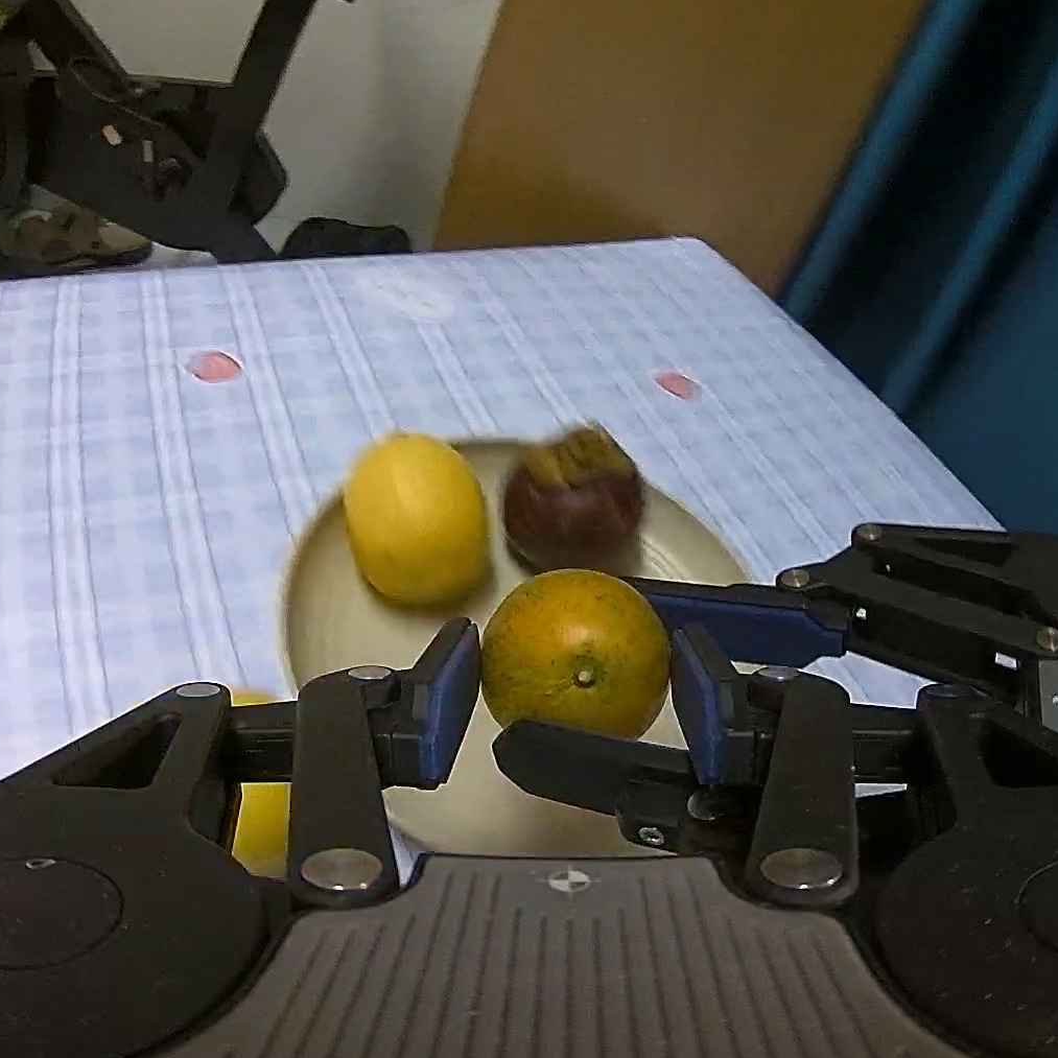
<question>Towing the dark mangosteen and the green-orange citrus away from the lens together, is the dark mangosteen the trailing one?</question>
<answer>no</answer>
<question>If someone looked at this image through the back of the sheet, on which side of the lemon would they see the green-orange citrus, right or left?</question>
<answer>left</answer>
<question>If I crop a thin strip at a time from the left side, which of the green-orange citrus or the lemon stays in the picture longer?</question>
<answer>the green-orange citrus</answer>
<question>If the true camera distance of the lemon were mistakenly recorded as the distance of the green-orange citrus, would the recorded value for the green-orange citrus be too high or too low?</question>
<answer>too high</answer>
<question>If the camera were level and pointing due north, would the plate seen at (314, 637) be toward the west or east?</question>
<answer>west</answer>
